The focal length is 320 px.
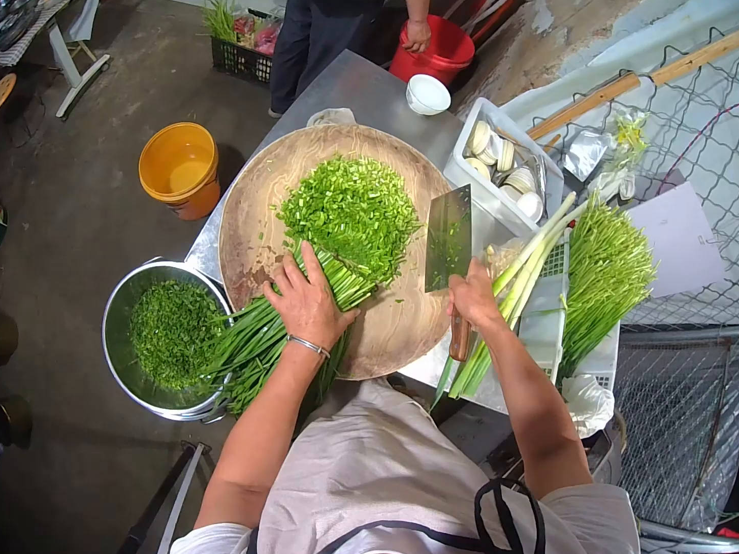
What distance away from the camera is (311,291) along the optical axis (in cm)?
42.8

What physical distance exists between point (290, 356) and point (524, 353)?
0.310m

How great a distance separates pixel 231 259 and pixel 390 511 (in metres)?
0.422

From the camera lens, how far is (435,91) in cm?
69.0

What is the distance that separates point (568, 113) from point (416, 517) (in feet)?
3.215

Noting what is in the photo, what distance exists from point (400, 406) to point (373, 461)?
0.225 meters

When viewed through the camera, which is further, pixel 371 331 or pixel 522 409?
pixel 371 331

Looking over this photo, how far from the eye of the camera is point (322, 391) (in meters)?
0.473

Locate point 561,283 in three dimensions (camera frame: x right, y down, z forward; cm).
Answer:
(44.9, 1.4, 63.7)

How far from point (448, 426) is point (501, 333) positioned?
1083mm

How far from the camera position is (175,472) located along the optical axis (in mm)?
834

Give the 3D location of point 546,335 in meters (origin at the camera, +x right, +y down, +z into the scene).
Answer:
(0.417, 0.138, 0.649)

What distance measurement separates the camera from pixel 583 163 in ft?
2.410

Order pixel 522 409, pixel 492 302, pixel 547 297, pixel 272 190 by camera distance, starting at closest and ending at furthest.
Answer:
1. pixel 522 409
2. pixel 492 302
3. pixel 272 190
4. pixel 547 297

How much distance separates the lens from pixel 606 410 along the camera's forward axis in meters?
0.615

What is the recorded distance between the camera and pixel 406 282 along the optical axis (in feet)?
1.865

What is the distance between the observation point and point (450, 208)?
1.832 ft

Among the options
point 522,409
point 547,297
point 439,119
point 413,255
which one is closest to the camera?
point 522,409

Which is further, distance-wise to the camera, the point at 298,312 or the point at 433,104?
the point at 433,104

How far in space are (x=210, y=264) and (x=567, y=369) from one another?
0.983 meters

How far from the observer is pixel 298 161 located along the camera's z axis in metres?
0.518

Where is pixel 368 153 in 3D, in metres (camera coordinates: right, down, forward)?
(-0.002, -0.234, 0.564)

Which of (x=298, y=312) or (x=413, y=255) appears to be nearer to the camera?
(x=298, y=312)
